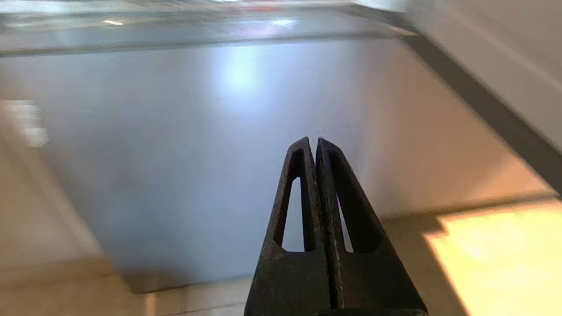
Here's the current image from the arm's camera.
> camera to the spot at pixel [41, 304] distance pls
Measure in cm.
95.5 cm.
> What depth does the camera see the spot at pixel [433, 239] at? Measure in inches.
44.1 in.
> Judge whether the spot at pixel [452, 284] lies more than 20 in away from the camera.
Yep.
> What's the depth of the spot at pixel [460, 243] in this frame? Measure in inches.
43.8 in.
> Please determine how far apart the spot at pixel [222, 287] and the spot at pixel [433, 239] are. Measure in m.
0.701 m.
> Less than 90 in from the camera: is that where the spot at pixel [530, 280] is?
Yep.
